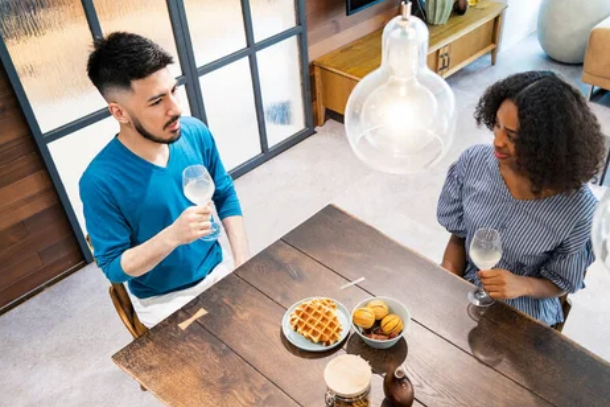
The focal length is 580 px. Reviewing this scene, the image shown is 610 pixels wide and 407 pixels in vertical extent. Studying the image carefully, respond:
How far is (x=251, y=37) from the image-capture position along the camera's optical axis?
10.5 ft

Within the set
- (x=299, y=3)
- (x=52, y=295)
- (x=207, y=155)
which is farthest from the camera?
(x=299, y=3)

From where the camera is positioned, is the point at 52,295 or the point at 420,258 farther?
the point at 52,295

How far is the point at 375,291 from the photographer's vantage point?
5.49 feet

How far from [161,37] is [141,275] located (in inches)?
55.2

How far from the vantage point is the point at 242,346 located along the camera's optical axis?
1569 mm

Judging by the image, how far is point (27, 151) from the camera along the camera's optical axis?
8.33ft

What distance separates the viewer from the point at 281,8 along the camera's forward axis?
3316 mm

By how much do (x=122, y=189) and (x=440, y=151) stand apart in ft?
3.43

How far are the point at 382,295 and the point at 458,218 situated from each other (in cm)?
41

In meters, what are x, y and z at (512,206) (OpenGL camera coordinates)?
(0.61, -0.01, -1.67)

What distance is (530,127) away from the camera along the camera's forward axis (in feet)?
4.92

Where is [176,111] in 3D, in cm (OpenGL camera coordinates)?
(-38, 27, -176)

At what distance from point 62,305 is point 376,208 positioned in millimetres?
1654

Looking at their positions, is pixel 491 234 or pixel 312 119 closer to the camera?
pixel 491 234

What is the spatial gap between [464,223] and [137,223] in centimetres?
104

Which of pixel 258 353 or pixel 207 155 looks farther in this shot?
pixel 207 155

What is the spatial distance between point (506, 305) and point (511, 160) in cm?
41

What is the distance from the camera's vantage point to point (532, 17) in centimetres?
497

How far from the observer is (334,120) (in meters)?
4.02

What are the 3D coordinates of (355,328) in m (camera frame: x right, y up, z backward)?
(0.14, -0.33, -1.52)

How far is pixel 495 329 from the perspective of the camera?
1532mm

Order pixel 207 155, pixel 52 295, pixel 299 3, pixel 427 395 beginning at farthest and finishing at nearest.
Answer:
pixel 299 3, pixel 52 295, pixel 207 155, pixel 427 395
